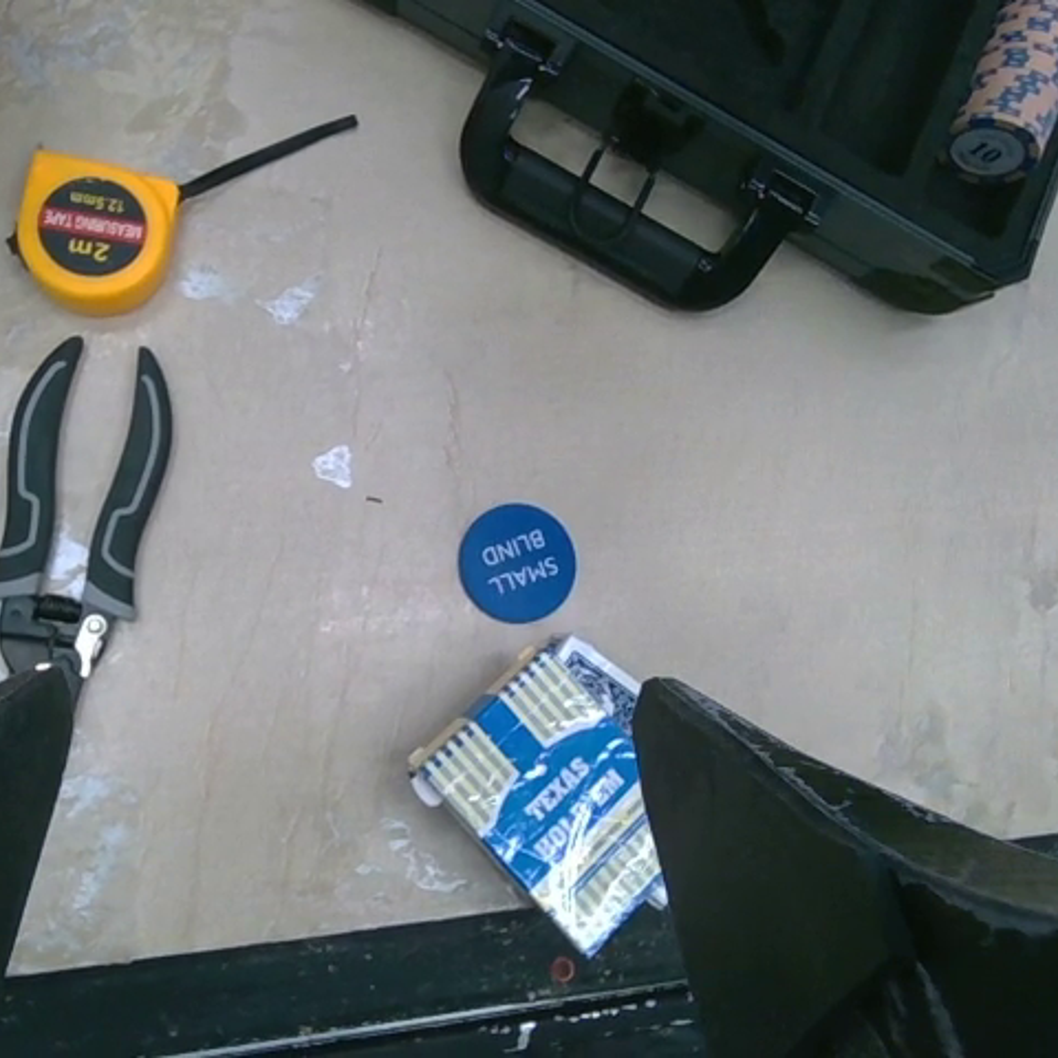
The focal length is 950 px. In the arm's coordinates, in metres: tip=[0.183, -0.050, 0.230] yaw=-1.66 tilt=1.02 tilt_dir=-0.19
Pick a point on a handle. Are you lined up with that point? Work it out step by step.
Handle: pixel (18, 571)
Where the gripper would land if lowered vertically: (282, 694)
Offset right in the picture ≈ -0.098 m
Offset up in the picture ≈ 0.043 m
Picture right, in the arm's axes = (cos(yaw), sin(yaw)) = (cos(-1.66), sin(-1.66)) = (-0.089, -0.996)
Picture up, in the arm's axes = (-sin(yaw), cos(yaw)) = (0.996, -0.089)
Move = offset right × picture right + offset up × picture up = -0.098 × (-0.089, -0.996) + 0.043 × (0.996, -0.089) = (0.052, 0.094) m
Goal = tip + move = (0.183, -0.050) + (0.052, 0.094) = (0.235, 0.044) m
Length of the move = √(0.052² + 0.094²) = 0.107 m
Lined up (within 0.02 m)? 0.107 ≥ 0.02, so no
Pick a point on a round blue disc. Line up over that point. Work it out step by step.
Round blue disc: pixel (519, 549)
Where the gripper would land if lowered vertically: (282, 694)
Offset right in the picture ≈ 0.095 m
Offset up in the picture ≈ 0.059 m
Picture right, in the arm's axes = (cos(yaw), sin(yaw)) = (cos(-1.66), sin(-1.66)) = (-0.089, -0.996)
Picture up, in the arm's axes = (-sin(yaw), cos(yaw)) = (0.996, -0.089)
Move = offset right × picture right + offset up × picture up = 0.095 × (-0.089, -0.996) + 0.059 × (0.996, -0.089) = (0.050, -0.100) m
Goal = tip + move = (0.183, -0.050) + (0.050, -0.100) = (0.233, -0.150) m
Length of the move = √(0.050² + (-0.100)²) = 0.112 m
Lined up to begin with (within 0.02 m)? 0.112 ≥ 0.02, so no
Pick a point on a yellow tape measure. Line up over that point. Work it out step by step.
Yellow tape measure: pixel (95, 219)
Where the gripper would land if lowered vertically: (282, 694)
Offset right in the picture ≈ -0.077 m
Offset up in the picture ≈ 0.178 m
Picture right, in the arm's axes = (cos(yaw), sin(yaw)) = (cos(-1.66), sin(-1.66)) = (-0.089, -0.996)
Picture up, in the arm's axes = (-sin(yaw), cos(yaw)) = (0.996, -0.089)
Move = offset right × picture right + offset up × picture up = -0.077 × (-0.089, -0.996) + 0.178 × (0.996, -0.089) = (0.184, 0.061) m
Goal = tip + move = (0.183, -0.050) + (0.184, 0.061) = (0.367, 0.011) m
Length of the move = √(0.184² + 0.061²) = 0.194 m
Lined up to begin with (within 0.02 m)? 0.194 ≥ 0.02, so no
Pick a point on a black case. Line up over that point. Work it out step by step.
Black case: pixel (785, 100)
Where the gripper would land if lowered vertically: (282, 694)
Offset right in the picture ≈ 0.201 m
Offset up in the picture ≈ 0.246 m
Picture right, in the arm's axes = (cos(yaw), sin(yaw)) = (cos(-1.66), sin(-1.66)) = (-0.089, -0.996)
Picture up, in the arm's axes = (-sin(yaw), cos(yaw)) = (0.996, -0.089)
Move = offset right × picture right + offset up × picture up = 0.201 × (-0.089, -0.996) + 0.246 × (0.996, -0.089) = (0.227, -0.222) m
Goal = tip + move = (0.183, -0.050) + (0.227, -0.222) = (0.410, -0.272) m
Length of the move = √(0.227² + (-0.222)²) = 0.318 m
Lined up to begin with (within 0.02 m)? 0.318 ≥ 0.02, so no
